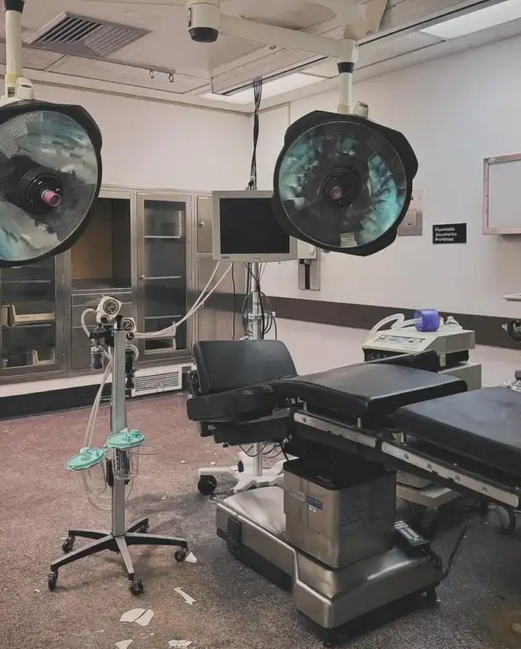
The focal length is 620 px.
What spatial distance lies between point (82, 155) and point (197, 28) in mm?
706

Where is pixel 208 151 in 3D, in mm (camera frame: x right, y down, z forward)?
(-497, -1650, 5792)

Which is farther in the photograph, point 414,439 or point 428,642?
point 428,642

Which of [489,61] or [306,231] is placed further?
[489,61]

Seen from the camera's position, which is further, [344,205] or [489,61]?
[489,61]

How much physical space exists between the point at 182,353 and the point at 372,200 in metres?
3.84

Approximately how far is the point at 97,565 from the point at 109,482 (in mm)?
365

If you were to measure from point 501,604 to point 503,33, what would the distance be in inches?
121

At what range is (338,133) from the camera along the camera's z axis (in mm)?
1954

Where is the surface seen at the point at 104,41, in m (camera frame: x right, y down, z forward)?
(-0.97, -1.77, 3.77)

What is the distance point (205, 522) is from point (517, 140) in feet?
9.27

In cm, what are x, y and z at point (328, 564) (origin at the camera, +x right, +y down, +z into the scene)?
(24, 83, 221)

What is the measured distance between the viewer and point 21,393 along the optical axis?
5.01 metres

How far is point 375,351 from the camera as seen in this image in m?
3.14

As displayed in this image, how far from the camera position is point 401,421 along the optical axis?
1.73m

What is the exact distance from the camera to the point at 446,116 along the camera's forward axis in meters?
4.06

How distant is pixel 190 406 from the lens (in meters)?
2.83

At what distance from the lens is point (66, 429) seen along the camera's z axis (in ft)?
15.5

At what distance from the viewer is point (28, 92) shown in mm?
1721

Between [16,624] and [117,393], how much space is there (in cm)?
90

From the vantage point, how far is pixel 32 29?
3.61 metres

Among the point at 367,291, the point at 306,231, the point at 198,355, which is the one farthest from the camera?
the point at 367,291

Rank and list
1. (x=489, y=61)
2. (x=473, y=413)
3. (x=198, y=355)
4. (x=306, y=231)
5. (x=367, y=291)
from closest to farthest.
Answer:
1. (x=473, y=413)
2. (x=306, y=231)
3. (x=198, y=355)
4. (x=489, y=61)
5. (x=367, y=291)
